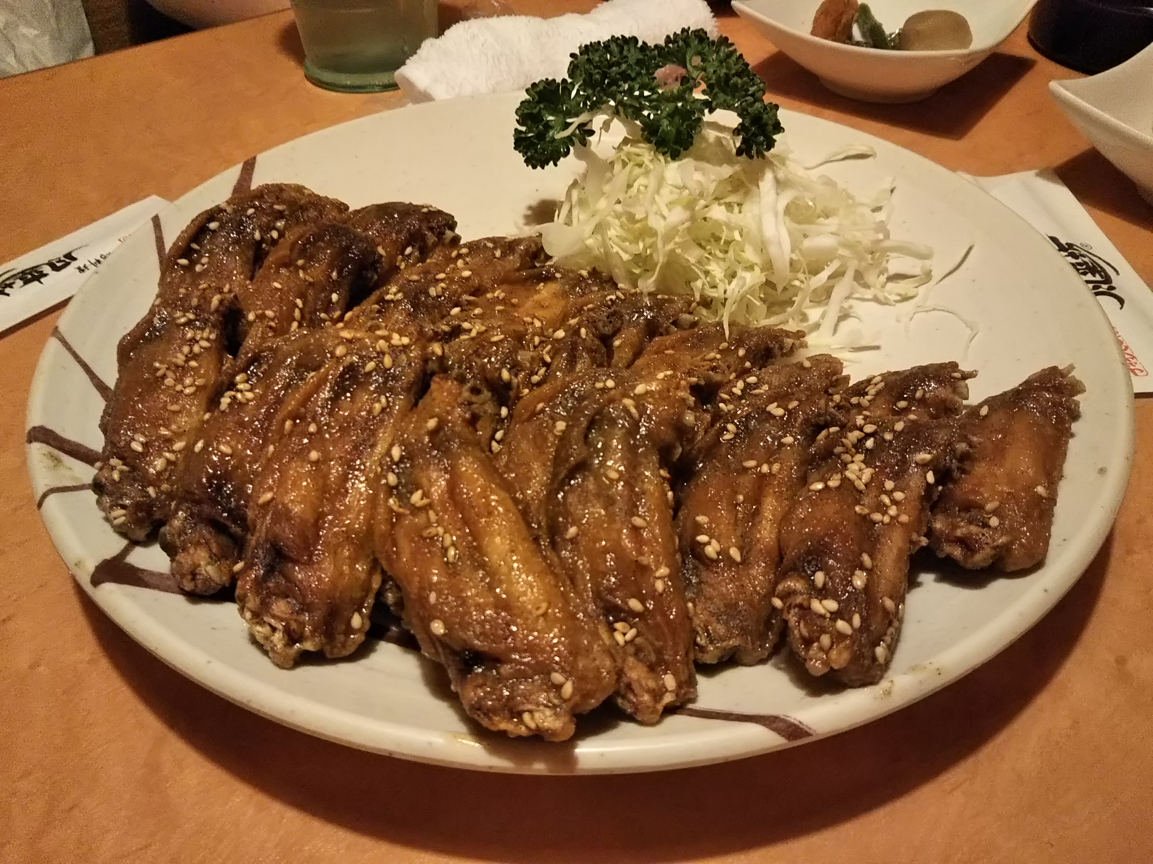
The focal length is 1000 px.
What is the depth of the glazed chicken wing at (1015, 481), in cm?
25.5
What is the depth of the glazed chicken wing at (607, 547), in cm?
22.4
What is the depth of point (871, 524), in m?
0.22
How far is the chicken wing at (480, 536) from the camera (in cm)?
21.9
